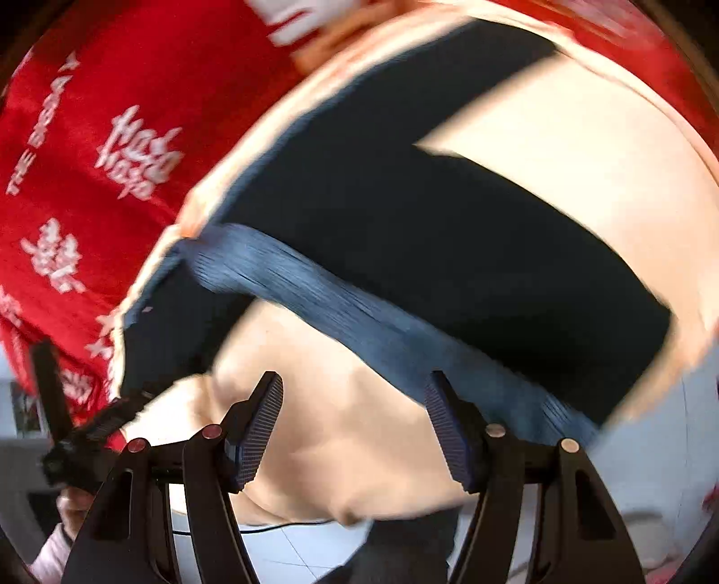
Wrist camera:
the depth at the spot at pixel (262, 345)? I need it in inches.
10 in
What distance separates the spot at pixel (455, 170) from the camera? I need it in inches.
7 in
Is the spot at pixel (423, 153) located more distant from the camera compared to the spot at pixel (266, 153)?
No
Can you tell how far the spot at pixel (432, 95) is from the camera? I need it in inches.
7 in
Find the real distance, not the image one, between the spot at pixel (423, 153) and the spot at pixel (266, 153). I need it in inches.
8 in
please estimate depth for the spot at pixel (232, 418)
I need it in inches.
3 in
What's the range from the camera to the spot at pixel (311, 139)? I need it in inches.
10 in
